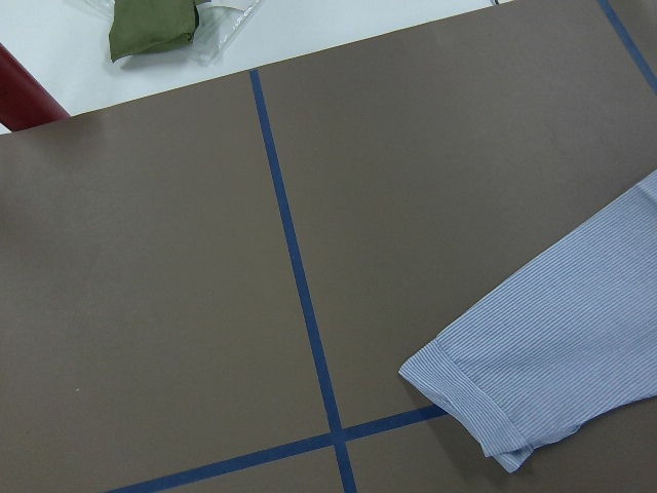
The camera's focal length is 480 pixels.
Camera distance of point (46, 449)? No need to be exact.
41 centimeters
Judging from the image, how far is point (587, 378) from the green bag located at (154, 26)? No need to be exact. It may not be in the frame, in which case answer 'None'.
67 centimeters
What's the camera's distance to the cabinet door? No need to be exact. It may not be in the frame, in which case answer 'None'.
None
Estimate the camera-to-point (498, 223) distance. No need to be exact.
45 centimeters
